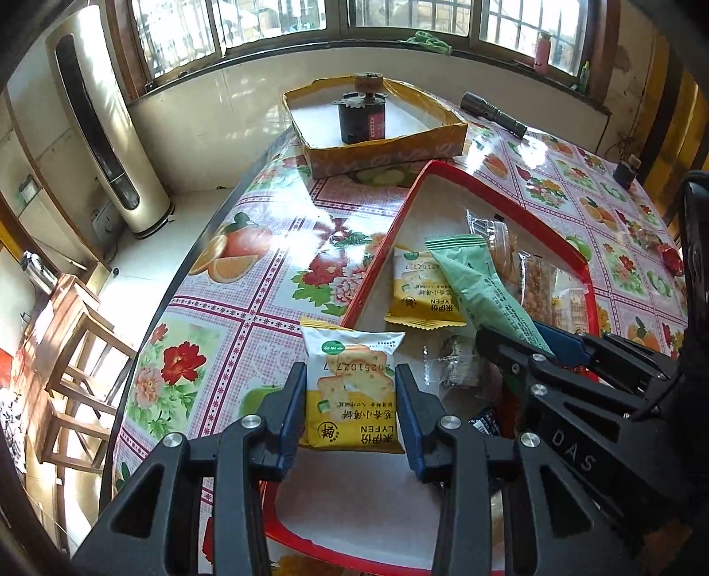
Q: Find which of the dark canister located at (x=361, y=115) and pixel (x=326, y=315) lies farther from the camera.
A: It would be the dark canister located at (x=361, y=115).
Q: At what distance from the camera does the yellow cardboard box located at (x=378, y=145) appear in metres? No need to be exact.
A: 0.22 metres.
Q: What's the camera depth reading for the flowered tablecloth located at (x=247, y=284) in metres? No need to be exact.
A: 0.19 metres from the camera.
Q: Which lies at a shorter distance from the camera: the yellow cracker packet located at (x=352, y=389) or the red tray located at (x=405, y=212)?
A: The closer one is the yellow cracker packet.
